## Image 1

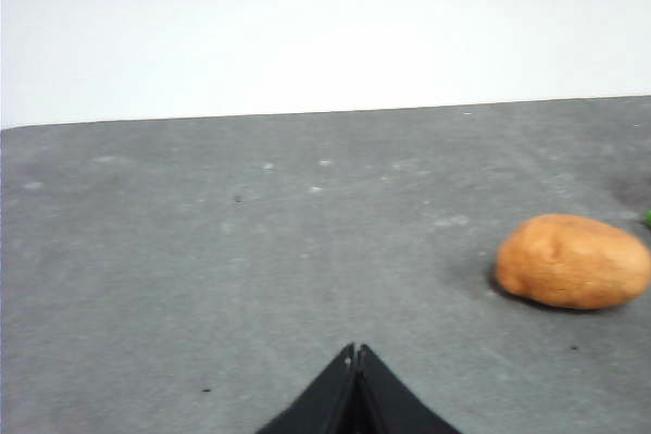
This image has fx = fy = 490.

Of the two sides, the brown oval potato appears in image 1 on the right.
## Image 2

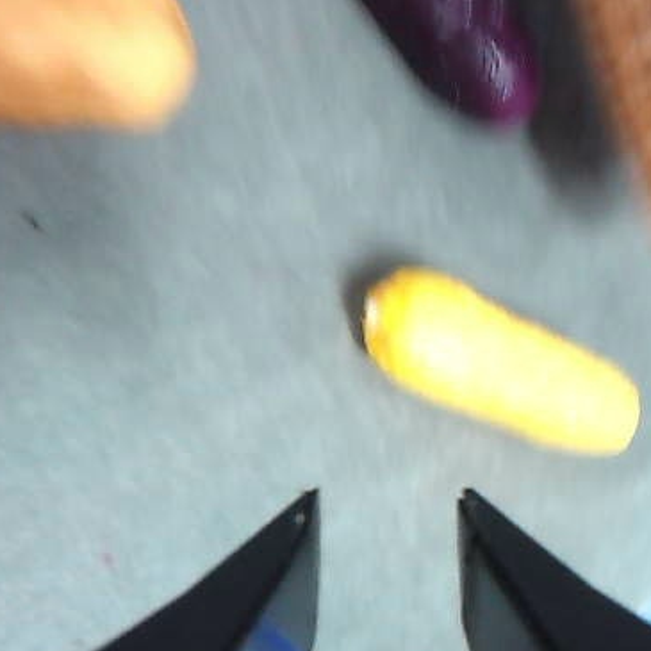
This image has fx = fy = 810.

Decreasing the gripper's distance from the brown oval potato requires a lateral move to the left.
